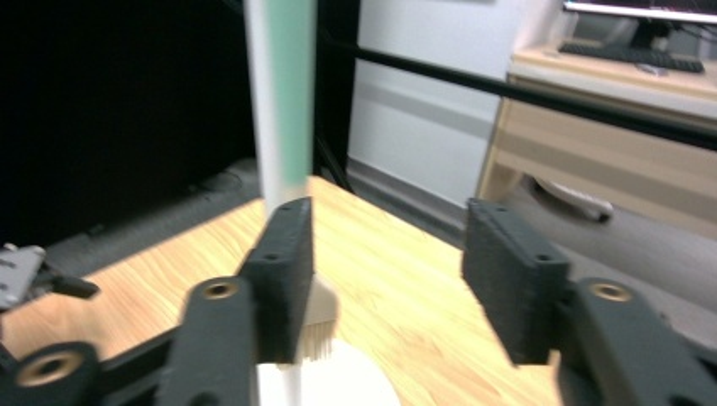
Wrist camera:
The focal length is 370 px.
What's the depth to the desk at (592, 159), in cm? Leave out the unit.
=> 125.9
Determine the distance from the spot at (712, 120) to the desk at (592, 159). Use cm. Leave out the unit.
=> 31.4
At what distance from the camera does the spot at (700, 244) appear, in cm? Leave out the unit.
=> 164.4
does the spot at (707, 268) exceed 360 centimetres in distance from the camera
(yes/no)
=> no
